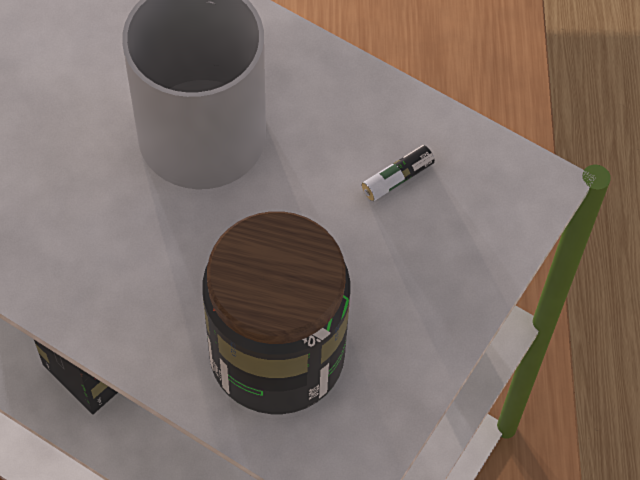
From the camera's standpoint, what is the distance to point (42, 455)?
4.675 feet

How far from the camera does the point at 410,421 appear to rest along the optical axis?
952 mm

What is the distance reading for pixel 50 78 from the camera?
3.478 ft

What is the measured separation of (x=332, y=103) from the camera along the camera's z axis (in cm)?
105.5

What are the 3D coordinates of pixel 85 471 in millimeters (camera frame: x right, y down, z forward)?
(-213, 210, 1419)

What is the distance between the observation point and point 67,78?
1060mm

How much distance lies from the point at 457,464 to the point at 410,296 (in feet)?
1.559

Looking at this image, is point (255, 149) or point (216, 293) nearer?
point (216, 293)

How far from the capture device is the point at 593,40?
2400mm

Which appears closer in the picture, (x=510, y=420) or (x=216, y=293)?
(x=216, y=293)

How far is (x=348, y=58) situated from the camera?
1072 mm

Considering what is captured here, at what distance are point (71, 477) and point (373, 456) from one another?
54.7cm

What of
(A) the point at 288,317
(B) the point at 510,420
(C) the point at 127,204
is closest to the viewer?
(A) the point at 288,317

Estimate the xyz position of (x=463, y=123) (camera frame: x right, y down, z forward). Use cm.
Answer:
(9.6, -7.8, 105.0)

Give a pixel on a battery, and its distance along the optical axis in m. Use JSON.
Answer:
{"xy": [398, 173], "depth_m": 1.016}

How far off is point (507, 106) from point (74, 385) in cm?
63.6

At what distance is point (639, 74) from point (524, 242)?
56.35 inches

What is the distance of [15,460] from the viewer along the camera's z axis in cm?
142.2
